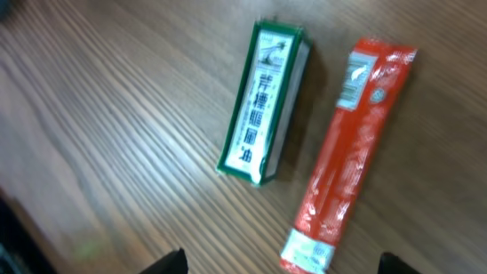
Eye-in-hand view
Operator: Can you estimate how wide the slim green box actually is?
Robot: The width of the slim green box is 0.035 meters.
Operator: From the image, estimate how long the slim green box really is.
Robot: Judging from the image, the slim green box is about 0.092 meters long.
